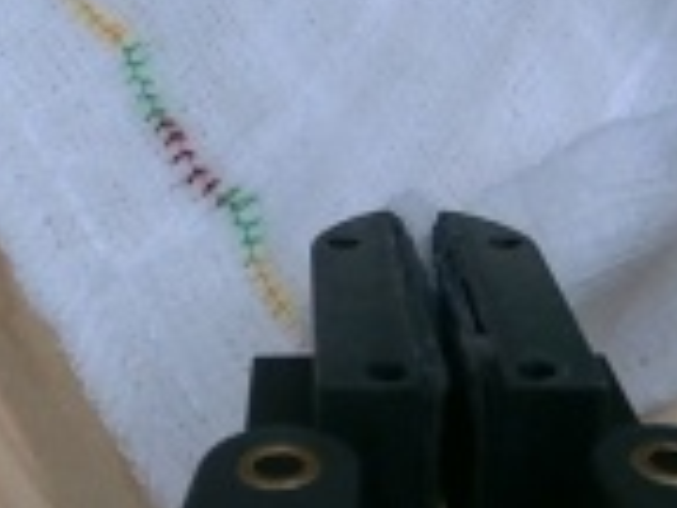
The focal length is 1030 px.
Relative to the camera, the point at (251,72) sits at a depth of 6.2 in.
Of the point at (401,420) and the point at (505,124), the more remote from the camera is the point at (505,124).
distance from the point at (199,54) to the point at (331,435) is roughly 3.8 in
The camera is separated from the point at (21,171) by 5.9 in.
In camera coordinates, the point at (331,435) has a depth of 3.0 in.
